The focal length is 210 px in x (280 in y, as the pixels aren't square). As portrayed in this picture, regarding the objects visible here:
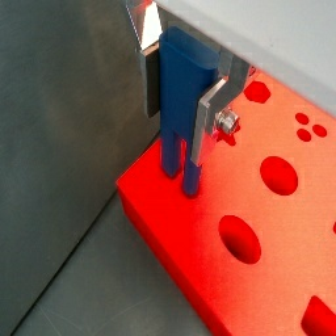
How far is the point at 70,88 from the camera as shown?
0.704 ft

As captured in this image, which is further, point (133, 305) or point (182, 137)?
point (133, 305)

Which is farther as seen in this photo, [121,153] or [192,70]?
[121,153]

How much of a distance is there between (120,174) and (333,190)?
0.722 feet

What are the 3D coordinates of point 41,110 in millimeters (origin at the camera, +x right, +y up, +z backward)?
(-119, 43, -198)

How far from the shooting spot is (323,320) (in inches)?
6.15

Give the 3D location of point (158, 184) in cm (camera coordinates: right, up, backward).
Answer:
(-0.6, -1.1, -19.7)

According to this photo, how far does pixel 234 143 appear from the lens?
218 mm

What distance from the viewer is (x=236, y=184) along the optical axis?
0.195 meters

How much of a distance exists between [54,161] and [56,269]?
0.265ft

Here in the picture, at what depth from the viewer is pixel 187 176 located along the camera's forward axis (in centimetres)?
17.1

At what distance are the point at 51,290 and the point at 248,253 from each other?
0.625 ft

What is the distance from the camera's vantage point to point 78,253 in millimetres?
218

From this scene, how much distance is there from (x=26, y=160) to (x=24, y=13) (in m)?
0.104

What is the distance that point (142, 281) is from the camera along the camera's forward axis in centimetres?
20.5

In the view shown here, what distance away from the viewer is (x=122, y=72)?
0.827 ft
